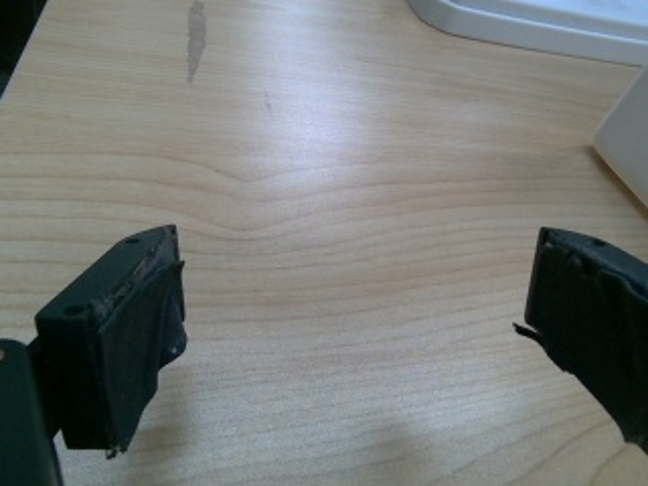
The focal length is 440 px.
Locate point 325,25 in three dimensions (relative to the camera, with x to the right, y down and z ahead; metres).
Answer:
(0.000, -0.147, 0.296)

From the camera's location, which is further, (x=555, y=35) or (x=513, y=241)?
(x=555, y=35)

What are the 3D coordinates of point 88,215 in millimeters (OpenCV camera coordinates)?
(-82, -10, 150)

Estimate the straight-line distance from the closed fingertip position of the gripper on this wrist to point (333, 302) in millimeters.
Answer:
42

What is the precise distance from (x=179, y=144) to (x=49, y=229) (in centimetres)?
6.4

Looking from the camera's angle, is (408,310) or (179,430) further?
(408,310)

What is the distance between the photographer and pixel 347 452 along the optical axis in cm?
11.9

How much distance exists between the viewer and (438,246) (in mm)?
180

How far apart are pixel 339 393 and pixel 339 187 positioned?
91 millimetres

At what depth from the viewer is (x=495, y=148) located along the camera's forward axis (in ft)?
0.788

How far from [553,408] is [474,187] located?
0.106 m

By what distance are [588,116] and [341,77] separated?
17.1 centimetres

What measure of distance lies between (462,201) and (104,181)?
0.497 ft

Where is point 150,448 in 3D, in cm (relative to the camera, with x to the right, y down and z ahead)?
(-4.4, 5.2, 10.9)

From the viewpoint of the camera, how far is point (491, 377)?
0.145 m

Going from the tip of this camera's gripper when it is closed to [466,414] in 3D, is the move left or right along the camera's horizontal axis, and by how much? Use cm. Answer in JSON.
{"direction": "right", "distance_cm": 3.7}

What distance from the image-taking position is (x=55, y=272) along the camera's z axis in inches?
5.24

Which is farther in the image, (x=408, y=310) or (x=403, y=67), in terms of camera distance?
(x=403, y=67)

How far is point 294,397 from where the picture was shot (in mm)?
125

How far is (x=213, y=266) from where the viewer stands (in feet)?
0.487

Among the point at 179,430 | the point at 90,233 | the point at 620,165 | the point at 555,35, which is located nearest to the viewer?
the point at 179,430

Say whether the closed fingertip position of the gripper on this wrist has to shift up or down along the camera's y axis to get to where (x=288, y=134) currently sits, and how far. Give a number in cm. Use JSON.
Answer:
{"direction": "up", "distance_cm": 5.3}

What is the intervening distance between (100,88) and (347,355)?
0.164 metres

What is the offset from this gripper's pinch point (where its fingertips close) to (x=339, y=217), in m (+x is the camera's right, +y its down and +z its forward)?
(-0.001, -0.012, 0.066)

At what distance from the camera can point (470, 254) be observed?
0.182 m

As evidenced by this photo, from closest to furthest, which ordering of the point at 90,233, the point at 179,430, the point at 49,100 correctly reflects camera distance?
1. the point at 179,430
2. the point at 90,233
3. the point at 49,100

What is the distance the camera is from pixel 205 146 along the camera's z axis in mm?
187
